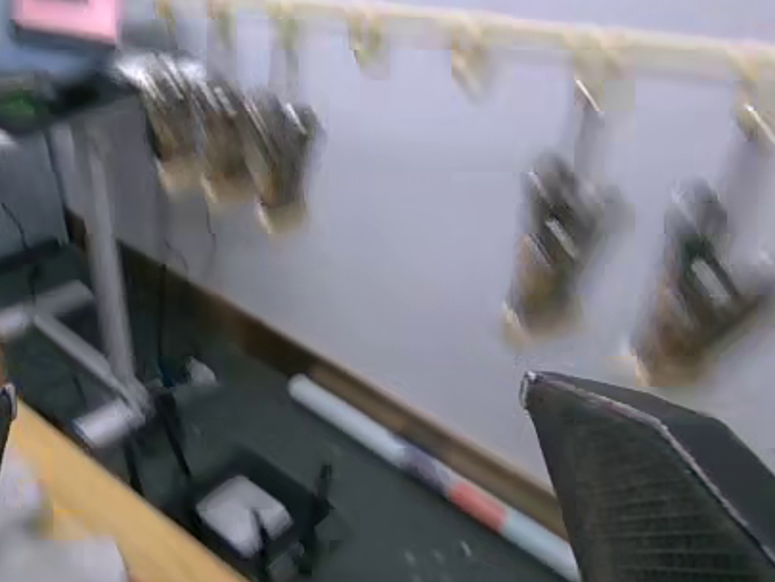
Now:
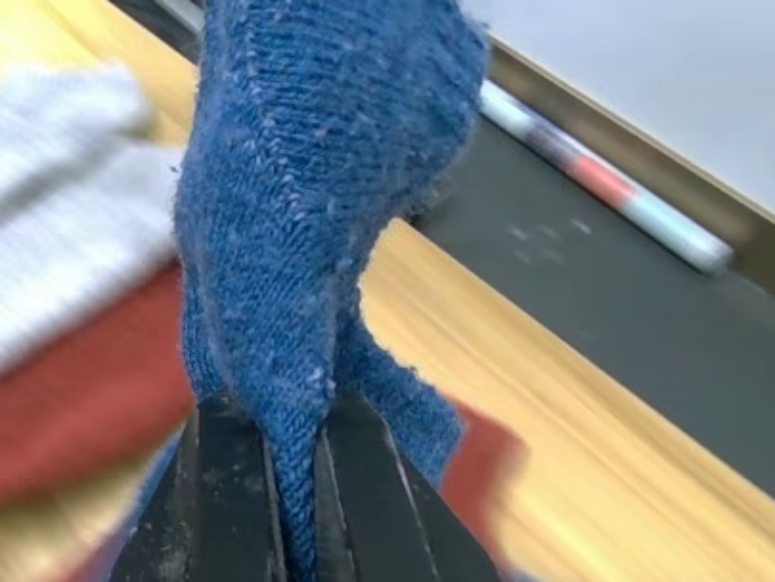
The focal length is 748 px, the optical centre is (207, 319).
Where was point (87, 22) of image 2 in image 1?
out of view
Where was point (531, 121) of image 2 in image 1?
[408, 452]
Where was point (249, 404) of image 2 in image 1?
out of view
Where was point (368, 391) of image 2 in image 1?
out of view
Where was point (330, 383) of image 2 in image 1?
out of view
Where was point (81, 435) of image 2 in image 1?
out of view
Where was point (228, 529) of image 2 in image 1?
on the gripper
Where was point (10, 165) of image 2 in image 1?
out of view
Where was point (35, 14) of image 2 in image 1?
out of view
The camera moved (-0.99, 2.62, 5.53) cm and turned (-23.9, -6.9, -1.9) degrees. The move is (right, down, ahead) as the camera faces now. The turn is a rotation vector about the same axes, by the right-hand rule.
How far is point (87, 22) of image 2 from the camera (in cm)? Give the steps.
Same point in image 1: out of view, so can't triangulate
Estimated depth ≈ 43.4 cm
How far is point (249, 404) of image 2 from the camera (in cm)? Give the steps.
Same point in image 1: out of view, so can't triangulate
Estimated depth ≈ 7.9 cm
